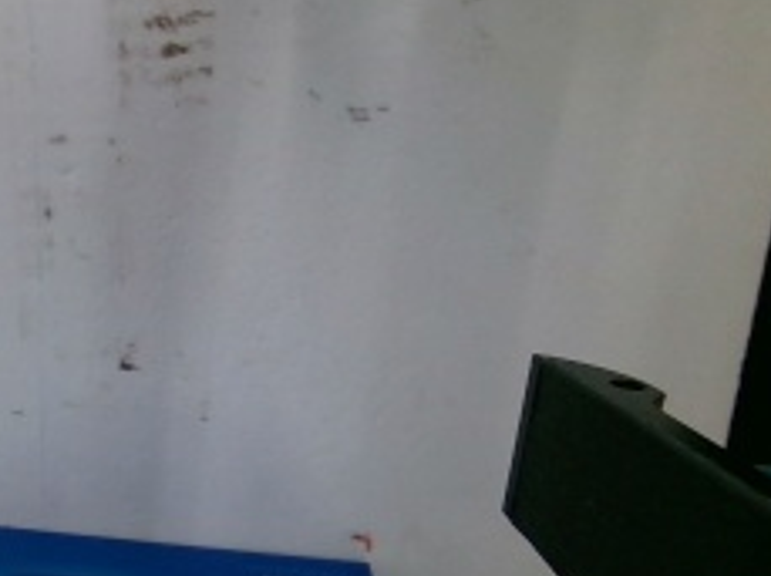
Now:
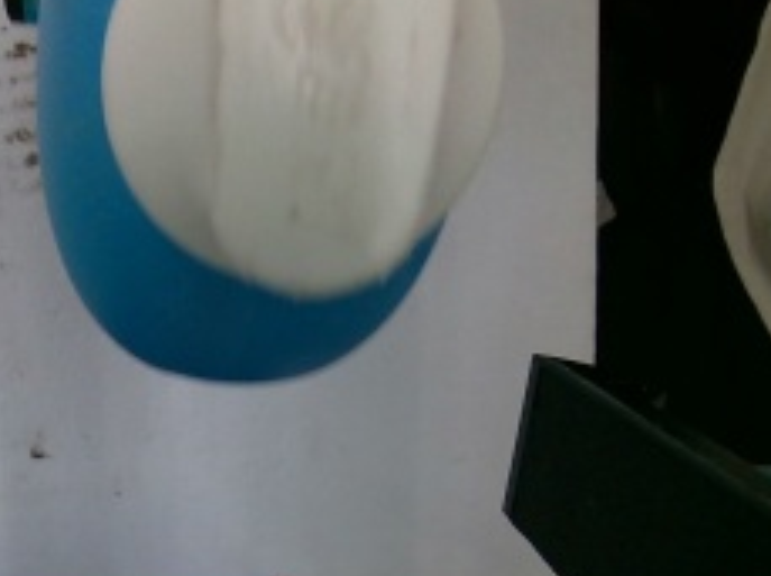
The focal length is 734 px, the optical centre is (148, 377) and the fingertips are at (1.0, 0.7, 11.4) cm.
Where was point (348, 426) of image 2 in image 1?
[460, 379]
